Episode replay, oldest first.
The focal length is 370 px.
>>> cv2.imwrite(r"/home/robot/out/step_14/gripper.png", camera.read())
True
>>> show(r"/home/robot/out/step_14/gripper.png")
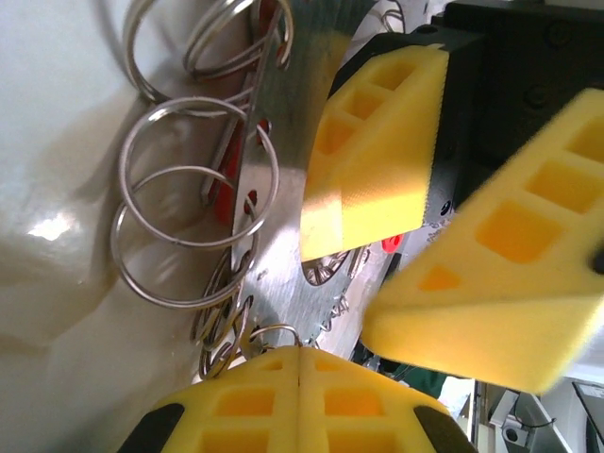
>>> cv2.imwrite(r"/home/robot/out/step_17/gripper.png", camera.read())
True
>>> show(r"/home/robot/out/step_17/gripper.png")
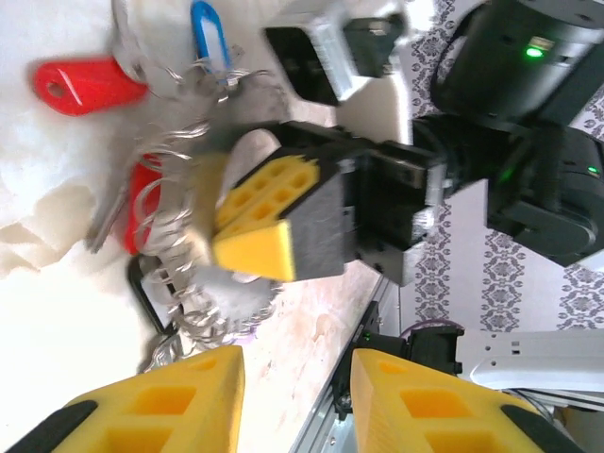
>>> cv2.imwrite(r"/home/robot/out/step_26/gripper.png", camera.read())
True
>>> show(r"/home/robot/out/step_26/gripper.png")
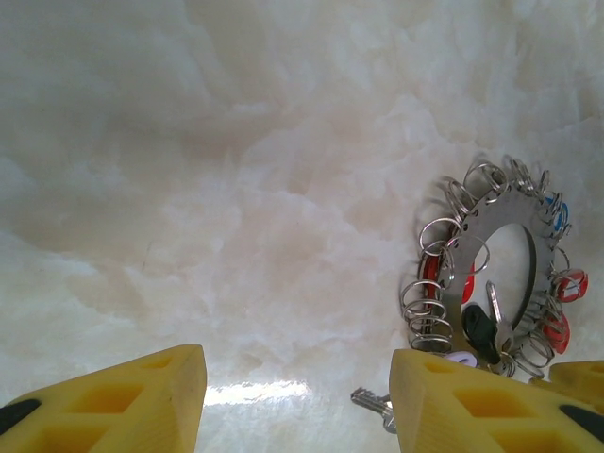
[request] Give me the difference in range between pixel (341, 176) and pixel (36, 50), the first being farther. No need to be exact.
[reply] 62 millimetres
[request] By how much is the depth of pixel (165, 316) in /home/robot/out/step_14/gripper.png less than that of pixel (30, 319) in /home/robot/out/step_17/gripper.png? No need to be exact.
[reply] 66 millimetres
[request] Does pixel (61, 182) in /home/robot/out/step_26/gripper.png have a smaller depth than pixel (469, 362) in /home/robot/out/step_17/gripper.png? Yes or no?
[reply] yes
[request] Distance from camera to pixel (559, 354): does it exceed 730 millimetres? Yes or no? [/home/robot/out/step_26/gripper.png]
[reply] no
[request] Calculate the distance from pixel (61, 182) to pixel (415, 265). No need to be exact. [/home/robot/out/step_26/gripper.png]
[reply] 172 millimetres
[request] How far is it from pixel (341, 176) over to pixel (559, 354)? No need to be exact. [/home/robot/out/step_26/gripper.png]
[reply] 275 millimetres
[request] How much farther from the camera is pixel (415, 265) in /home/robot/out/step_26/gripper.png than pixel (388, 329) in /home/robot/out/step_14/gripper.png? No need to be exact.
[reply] 143 millimetres
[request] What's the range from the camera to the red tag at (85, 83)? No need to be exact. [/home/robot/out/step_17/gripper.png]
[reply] 147 millimetres
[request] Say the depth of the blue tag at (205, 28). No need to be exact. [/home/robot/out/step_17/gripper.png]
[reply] 216 millimetres
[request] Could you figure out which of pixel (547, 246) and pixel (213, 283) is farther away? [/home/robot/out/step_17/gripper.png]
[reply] pixel (547, 246)
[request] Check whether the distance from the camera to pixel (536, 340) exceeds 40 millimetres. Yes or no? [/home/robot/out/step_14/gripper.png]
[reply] yes
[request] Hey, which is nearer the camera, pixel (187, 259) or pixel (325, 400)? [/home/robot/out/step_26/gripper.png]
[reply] pixel (187, 259)
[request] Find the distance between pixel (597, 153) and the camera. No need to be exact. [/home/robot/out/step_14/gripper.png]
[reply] 68 millimetres
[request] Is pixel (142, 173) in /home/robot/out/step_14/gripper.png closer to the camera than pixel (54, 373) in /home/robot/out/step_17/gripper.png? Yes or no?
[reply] yes
